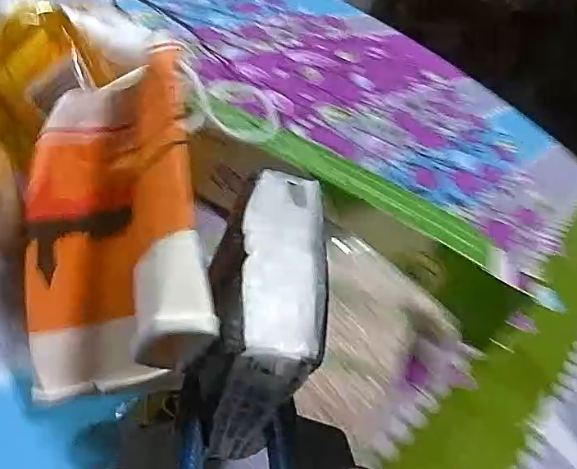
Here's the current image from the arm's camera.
<question>Camera-to-spot at (292,319) range in centimetres? Just the number.</question>
<answer>8.3</answer>
<question>How far off is the spot at (559,176) from whoever took this picture in centimetres? Just the number.</question>
<answer>32.3</answer>
<question>For this image, is the spot at (543,429) less than 30 cm away from the camera? Answer yes or no.</question>
<answer>Yes.</answer>
<question>I need the actual distance from the spot at (543,429) to the spot at (292,319), not the on-screen one. Use centimetres. Just the number.</question>
<answer>14.9</answer>
<question>Where along the depth axis is the spot at (521,415), counting from the camera in centimetres? Just the number.</question>
<answer>17.3</answer>
<question>The spot at (66,407) or the spot at (324,459), which one's closer?</question>
<answer>spot at (324,459)</answer>
<question>Camera distance of the spot at (571,95) in centimetres? Just the number.</question>
<answer>140.9</answer>
